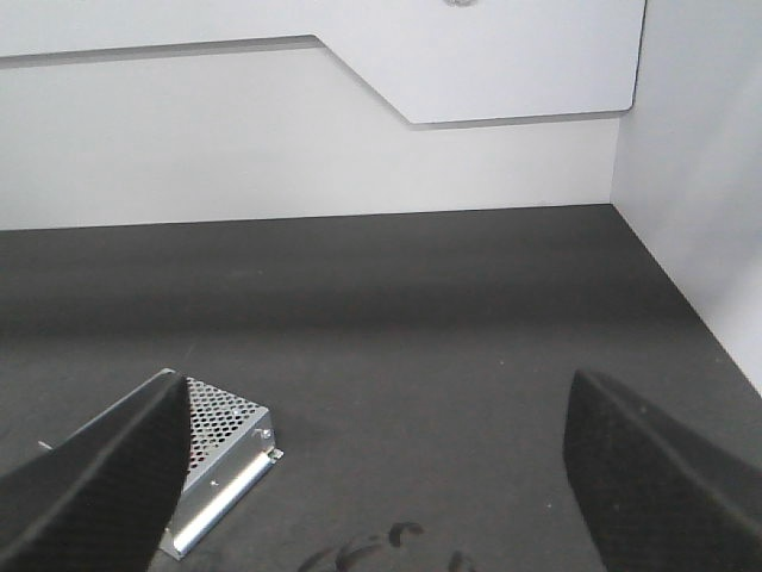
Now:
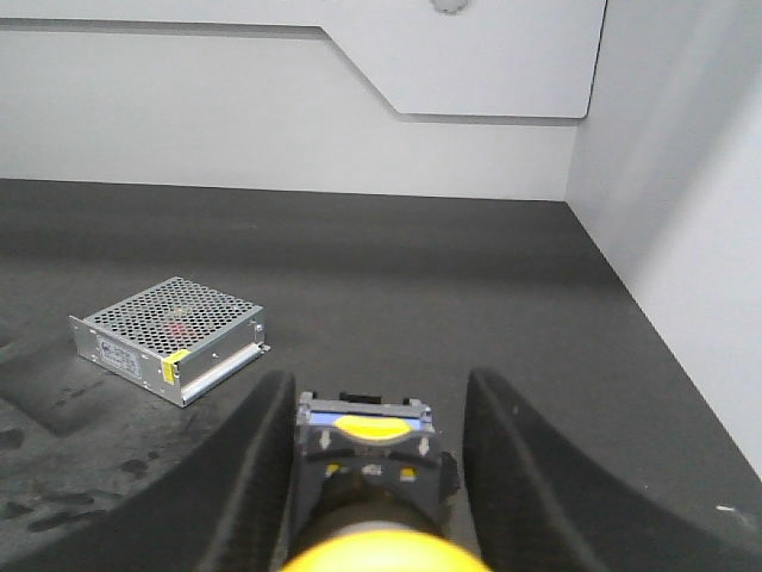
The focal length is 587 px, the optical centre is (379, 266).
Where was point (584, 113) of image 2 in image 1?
[629, 105]
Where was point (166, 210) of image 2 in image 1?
[162, 258]
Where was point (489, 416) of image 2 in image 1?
on the gripper
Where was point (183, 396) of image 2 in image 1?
[178, 546]
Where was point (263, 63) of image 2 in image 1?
[253, 82]
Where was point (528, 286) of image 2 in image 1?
[584, 330]
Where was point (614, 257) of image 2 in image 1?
[685, 282]
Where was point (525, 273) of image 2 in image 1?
[579, 310]
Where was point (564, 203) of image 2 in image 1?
[611, 205]
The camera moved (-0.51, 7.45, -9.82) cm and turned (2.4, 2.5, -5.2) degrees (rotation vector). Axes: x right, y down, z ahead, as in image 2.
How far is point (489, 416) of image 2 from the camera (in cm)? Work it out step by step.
In image 1: it moves with the camera, so can't triangulate
Estimated depth ≈ 9.7 cm
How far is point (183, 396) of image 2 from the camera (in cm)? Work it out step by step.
In image 1: (178, 546)
Lens distortion: small
With the camera's turn undone = (178, 546) rotated by (-2.4, -2.5, 5.2) degrees = (118, 560)
Parallax in y = 560 - 396 = 164 px
Pixels from centre = 560 - 266 = 294 px
Depth = (focal length · move down - pixels from centre · move ahead) / parallax = (587 · 7.45 - 294 · (-9.82)) / 164 = (4373.15 - (-2887.08)) / 164 = 7260.23 / 164 = 44.3 cm
